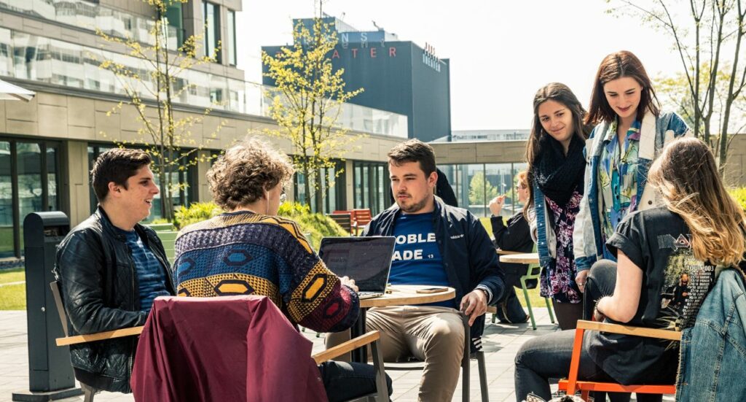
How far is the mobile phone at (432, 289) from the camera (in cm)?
414.8
